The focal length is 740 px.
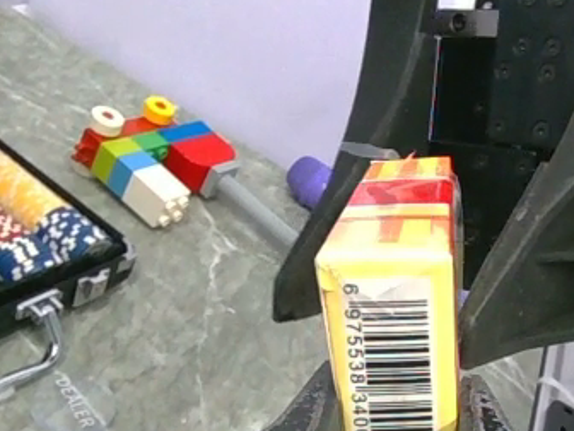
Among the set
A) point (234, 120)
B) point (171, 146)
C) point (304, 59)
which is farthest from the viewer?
point (234, 120)

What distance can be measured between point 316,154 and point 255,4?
17.2 cm

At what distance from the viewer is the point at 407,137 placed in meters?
0.23

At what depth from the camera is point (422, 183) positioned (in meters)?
0.15

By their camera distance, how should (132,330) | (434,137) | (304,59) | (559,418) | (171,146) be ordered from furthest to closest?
(304,59), (171,146), (559,418), (132,330), (434,137)

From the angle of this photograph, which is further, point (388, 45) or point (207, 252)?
point (207, 252)

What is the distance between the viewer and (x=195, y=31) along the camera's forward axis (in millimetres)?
882

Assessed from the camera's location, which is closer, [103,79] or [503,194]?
[503,194]

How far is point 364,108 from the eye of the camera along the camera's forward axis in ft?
0.78

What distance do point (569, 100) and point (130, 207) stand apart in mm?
511

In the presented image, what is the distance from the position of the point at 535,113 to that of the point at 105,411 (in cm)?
36.9

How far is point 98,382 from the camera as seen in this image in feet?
1.71

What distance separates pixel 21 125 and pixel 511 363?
51.1 centimetres

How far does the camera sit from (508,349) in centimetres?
17.6

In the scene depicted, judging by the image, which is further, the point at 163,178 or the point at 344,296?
the point at 163,178

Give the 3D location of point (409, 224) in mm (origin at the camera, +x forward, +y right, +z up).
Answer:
(121, 20, -1)

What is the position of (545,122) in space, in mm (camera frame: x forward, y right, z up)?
(229, 82, 30)

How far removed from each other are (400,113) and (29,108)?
23.78 inches

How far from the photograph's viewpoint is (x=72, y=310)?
0.57 metres

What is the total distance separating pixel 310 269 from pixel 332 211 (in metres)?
0.02

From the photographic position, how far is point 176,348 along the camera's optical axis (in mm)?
573

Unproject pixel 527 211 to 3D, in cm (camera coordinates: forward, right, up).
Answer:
(17.9, 6.0, 0.2)

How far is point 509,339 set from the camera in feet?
0.57
